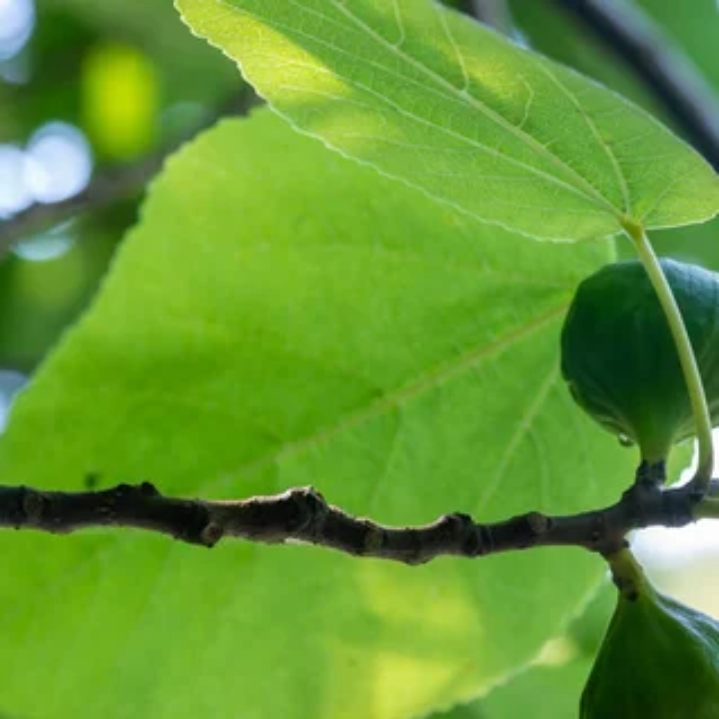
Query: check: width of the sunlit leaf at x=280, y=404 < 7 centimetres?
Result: No
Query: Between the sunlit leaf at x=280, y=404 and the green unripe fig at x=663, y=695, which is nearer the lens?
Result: It looks like the green unripe fig is nearer.
